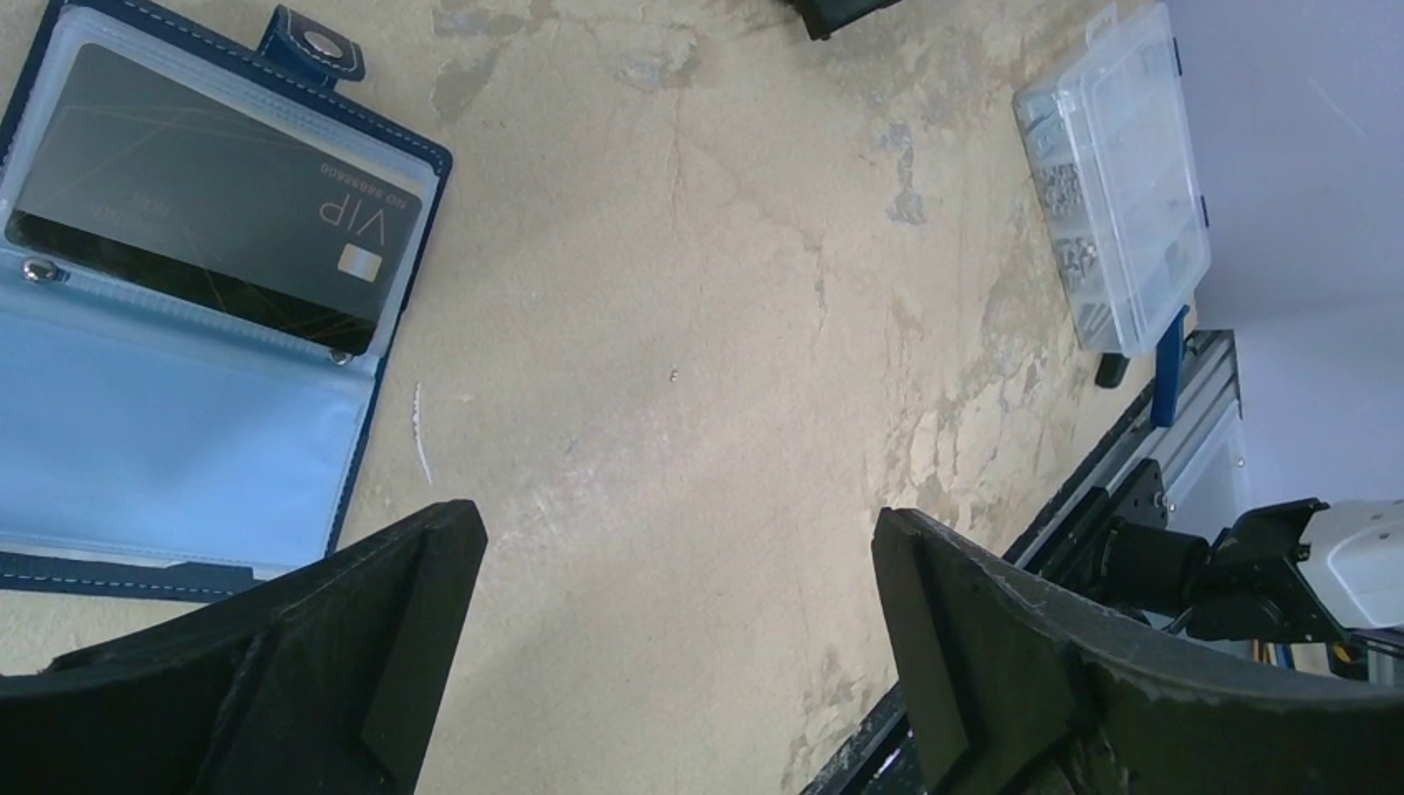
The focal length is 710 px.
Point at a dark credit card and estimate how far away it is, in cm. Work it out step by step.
Position in the image: (177, 197)
Edges: (183, 298), (253, 119)
Size in pixels = √((253 − 183)² + (298 − 119)²) = 192 px
Physical size ≈ 5.3 cm
Depth = focal length × physical size / size in pixels = 710 × 5.3 / 192 = 19.6 cm
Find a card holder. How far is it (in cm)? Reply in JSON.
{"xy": [221, 199], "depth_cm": 19.4}
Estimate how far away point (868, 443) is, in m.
0.39
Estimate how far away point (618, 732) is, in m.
0.31
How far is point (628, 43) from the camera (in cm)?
28.4
